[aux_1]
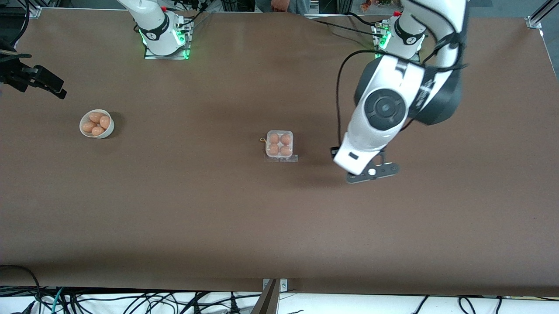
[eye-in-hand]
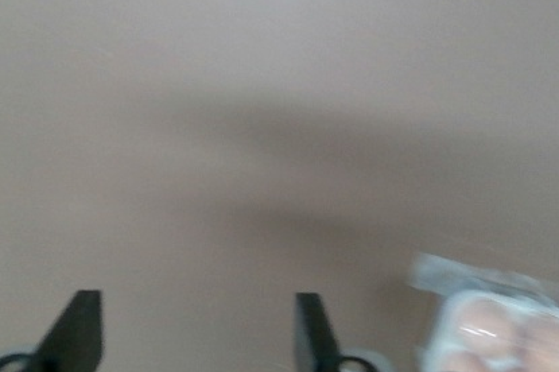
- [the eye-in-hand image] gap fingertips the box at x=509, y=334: 339mm
